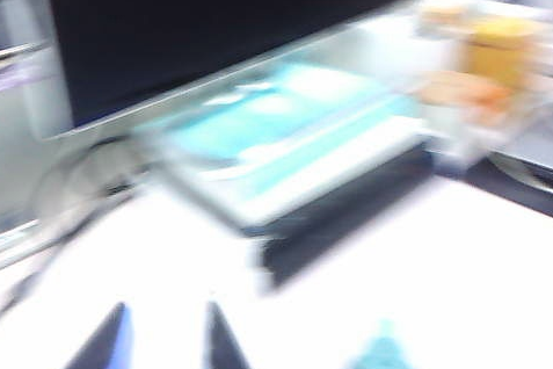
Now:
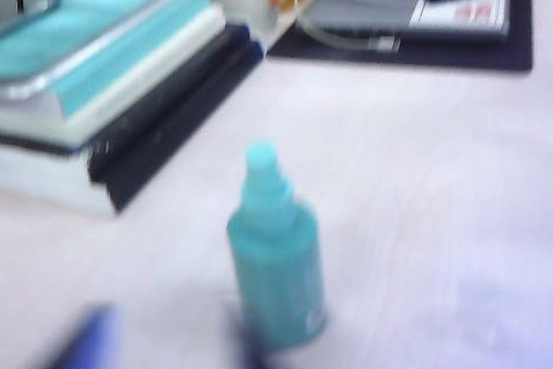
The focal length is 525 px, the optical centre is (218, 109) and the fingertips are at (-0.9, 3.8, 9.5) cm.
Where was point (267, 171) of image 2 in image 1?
[389, 345]
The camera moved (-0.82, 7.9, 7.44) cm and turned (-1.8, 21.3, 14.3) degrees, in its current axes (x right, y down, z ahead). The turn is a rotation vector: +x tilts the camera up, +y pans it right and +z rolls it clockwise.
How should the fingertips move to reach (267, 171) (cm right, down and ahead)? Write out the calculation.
Match in image 1: (389, 345)
Lens distortion: small
Corrected for the turn = (389, 345) rotated by (1.8, -21.3, -14.3) degrees = (236, 289)
Parallax in y = 289 - 171 = 118 px
Pixels from centre = 289 - 109 = 180 px
Depth = (focal length * move down - pixels from centre * move ahead) / parallax = (525 * 7.9 - 180 * 7.44) / 118 = (4147.5 - 1339.2) / 118 = 2808.3 / 118 = 23.8 cm
Right of the camera = (x - centre x) * depth / focal length = (267 - 218) * 23.8 / 525 = 2.2 cm
Down from the camera = (y - centre y) * depth / focal length = (171 - 109) * 23.8 / 525 = 2.8 cm
Offset = (right, down, depth) - fingertips = (2.2, 2.8, 23.8) - (-0.9, 3.8, 9.5) = (3.1, -1.0, 14.3) cm
Would the fingertips close on that exact spot? no
